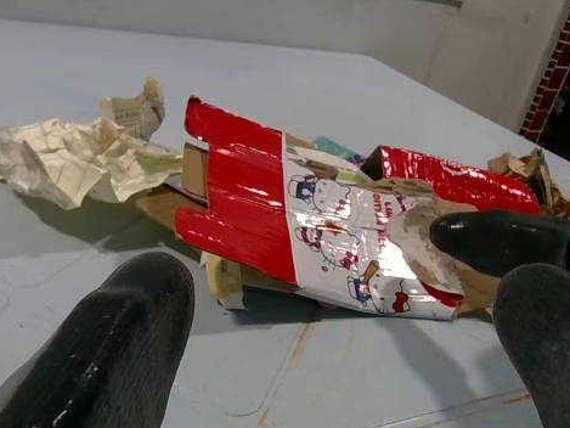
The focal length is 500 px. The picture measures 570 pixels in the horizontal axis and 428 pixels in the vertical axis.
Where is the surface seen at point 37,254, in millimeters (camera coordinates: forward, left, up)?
(239, 118, -20)

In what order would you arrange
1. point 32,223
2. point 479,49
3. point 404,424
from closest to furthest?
point 404,424
point 32,223
point 479,49

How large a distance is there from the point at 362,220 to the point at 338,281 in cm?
4.3

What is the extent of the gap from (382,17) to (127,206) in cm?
74.3

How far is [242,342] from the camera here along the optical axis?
20.6cm

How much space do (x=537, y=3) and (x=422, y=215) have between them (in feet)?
3.023

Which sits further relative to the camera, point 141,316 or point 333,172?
point 333,172

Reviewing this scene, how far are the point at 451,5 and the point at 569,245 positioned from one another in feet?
2.796

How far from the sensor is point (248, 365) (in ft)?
0.640

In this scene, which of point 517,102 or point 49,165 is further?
point 517,102

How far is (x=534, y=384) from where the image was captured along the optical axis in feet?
0.278

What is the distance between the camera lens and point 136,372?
0.070 meters

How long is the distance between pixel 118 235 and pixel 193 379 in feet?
0.350

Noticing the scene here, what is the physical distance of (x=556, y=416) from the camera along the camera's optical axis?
0.078 meters

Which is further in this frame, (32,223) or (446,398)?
(32,223)

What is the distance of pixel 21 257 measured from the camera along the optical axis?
23.7 centimetres

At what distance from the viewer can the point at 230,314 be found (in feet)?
0.722

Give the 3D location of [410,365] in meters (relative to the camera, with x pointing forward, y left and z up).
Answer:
(0.208, -0.055, -0.066)

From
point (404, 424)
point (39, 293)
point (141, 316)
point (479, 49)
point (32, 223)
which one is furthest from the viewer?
point (479, 49)

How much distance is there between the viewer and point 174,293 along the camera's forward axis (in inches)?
3.48

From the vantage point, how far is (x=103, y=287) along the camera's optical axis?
0.081 m

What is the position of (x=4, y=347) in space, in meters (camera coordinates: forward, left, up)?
(0.188, 0.106, -0.051)

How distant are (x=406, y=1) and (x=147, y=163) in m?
0.756
